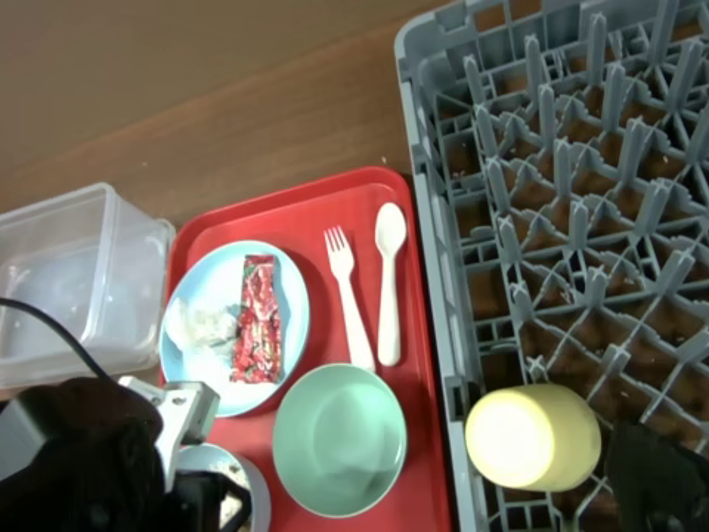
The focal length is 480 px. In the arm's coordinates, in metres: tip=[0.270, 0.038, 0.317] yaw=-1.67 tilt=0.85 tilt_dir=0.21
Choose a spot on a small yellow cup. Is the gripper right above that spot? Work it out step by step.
Small yellow cup: at (533, 430)
Going straight down, the gripper lands at: (500, 446)
Offset right in the picture ≈ 0.020 m
Offset up in the picture ≈ 0.009 m
Picture right, in the arm's axes = (cos(yaw), sin(yaw)) = (cos(-1.67), sin(-1.67)) = (-0.099, -0.995)
Picture up, in the arm's axes = (-sin(yaw), cos(yaw)) = (0.995, -0.099)
Move = offset right * picture right + offset up * picture up = 0.020 * (-0.099, -0.995) + 0.009 * (0.995, -0.099) = (0.007, -0.021) m
Goal = tip + move = (0.270, 0.038) + (0.007, -0.021) = (0.277, 0.017) m
Length of the move = sqrt(0.007^2 + (-0.021)^2) = 0.022 m
Lined up (within 0.02 m)? 0.022 >= 0.02, so no
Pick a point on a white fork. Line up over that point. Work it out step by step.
White fork: at (336, 241)
Going straight down, the gripper lands at: (500, 446)
Offset right in the picture ≈ -0.163 m
Offset up in the picture ≈ 0.200 m
Picture right, in the arm's axes = (cos(yaw), sin(yaw)) = (cos(-1.67), sin(-1.67)) = (-0.099, -0.995)
Picture up, in the arm's axes = (-sin(yaw), cos(yaw)) = (0.995, -0.099)
Move = offset right * picture right + offset up * picture up = -0.163 * (-0.099, -0.995) + 0.200 * (0.995, -0.099) = (0.215, 0.142) m
Goal = tip + move = (0.270, 0.038) + (0.215, 0.142) = (0.485, 0.180) m
Length of the move = sqrt(0.215^2 + 0.142^2) = 0.258 m
Lined up already (within 0.02 m)? 0.258 >= 0.02, so no
